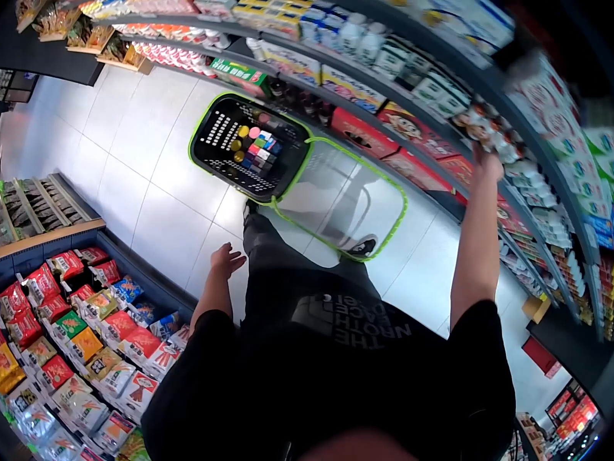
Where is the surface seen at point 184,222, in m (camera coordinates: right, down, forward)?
(-0.889, -0.062, 1.551)

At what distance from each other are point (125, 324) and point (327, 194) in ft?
4.788

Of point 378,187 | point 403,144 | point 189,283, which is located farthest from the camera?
point 189,283

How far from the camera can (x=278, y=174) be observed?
124.7 cm

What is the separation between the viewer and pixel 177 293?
144.8cm

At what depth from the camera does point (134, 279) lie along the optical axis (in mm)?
1294

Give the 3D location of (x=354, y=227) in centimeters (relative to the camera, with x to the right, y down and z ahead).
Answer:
(27.1, -1.7, 133.4)

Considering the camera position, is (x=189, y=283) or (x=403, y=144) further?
(x=189, y=283)

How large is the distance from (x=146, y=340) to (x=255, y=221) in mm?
962

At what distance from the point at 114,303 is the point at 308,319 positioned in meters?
1.466

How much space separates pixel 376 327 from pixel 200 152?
1.038m

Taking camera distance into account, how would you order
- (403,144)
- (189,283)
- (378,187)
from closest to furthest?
(403,144), (378,187), (189,283)

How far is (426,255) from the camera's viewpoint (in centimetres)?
136.8

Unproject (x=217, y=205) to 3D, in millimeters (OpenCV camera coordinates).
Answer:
(-642, -181, 1601)

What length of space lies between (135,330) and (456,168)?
5.976ft

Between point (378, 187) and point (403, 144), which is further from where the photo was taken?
point (378, 187)

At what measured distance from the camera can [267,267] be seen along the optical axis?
62.3 cm

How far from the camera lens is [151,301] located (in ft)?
4.481

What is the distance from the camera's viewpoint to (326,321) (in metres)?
0.293

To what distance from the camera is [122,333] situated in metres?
0.973

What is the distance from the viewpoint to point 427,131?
0.610 metres

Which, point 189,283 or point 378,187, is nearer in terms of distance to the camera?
point 378,187

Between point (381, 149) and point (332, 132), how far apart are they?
1.009ft
